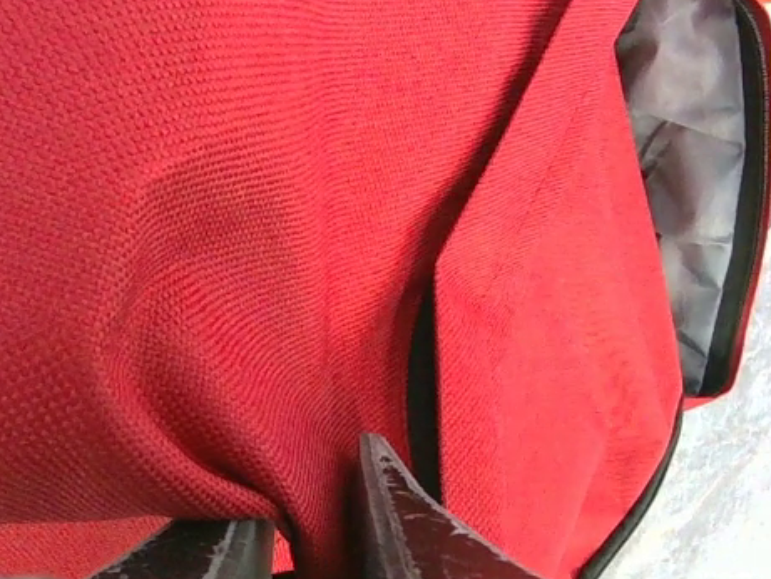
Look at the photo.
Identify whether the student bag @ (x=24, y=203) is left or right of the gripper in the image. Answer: left
